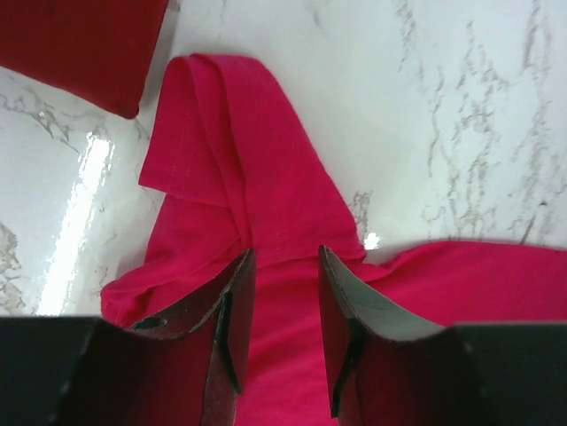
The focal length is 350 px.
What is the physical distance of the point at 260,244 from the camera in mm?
192

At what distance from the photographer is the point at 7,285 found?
0.178m

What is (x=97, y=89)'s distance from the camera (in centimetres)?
14.3

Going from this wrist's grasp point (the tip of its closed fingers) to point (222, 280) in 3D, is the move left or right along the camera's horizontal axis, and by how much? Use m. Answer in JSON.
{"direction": "left", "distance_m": 0.018}

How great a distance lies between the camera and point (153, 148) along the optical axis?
167 mm

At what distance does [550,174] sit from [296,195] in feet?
0.699

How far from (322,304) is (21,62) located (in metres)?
0.147

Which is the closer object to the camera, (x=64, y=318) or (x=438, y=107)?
(x=64, y=318)

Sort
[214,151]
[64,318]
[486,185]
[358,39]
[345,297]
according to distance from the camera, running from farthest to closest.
1. [486,185]
2. [358,39]
3. [214,151]
4. [345,297]
5. [64,318]

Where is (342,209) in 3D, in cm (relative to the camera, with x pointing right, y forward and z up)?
(3.2, 20.9, 0.3)

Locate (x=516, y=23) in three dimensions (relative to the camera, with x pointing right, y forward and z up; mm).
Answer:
(148, 223, 124)

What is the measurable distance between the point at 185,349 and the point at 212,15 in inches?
6.75

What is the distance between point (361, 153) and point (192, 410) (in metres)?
0.180

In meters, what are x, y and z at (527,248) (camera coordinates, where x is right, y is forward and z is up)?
(0.192, 0.276, -0.027)

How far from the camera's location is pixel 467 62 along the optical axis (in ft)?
0.724

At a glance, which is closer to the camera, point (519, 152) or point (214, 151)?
point (214, 151)

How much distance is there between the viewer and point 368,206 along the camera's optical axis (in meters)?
0.227

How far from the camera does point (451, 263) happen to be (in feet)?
0.833

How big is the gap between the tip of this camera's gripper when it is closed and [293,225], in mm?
50

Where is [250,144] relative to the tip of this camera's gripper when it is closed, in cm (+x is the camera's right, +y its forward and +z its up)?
(-1.7, 2.3, 5.3)

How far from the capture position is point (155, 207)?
189 millimetres

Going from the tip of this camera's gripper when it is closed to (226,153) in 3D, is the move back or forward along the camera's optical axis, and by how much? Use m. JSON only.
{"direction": "forward", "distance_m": 0.022}

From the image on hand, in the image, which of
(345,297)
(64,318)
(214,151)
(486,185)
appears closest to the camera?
(64,318)

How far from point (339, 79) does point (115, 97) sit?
0.119m

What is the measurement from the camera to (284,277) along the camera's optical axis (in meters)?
0.212

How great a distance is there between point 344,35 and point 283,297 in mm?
158
